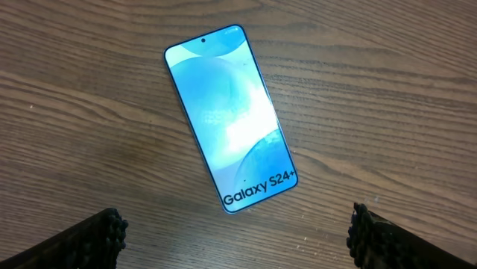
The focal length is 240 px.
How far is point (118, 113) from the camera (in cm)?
21.1
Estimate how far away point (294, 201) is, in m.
0.236
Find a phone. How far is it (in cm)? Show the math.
Location: (211, 63)
Edge pixels: (200, 36), (264, 200)
Span in pixels = √((264 - 200)² + (200 - 36)²) = 176 px
Actual span ≈ 15.6 cm
Distance = focal length × actual span / span in pixels = 240 × 15.6 / 176 = 21.3 cm
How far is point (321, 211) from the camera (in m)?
0.240
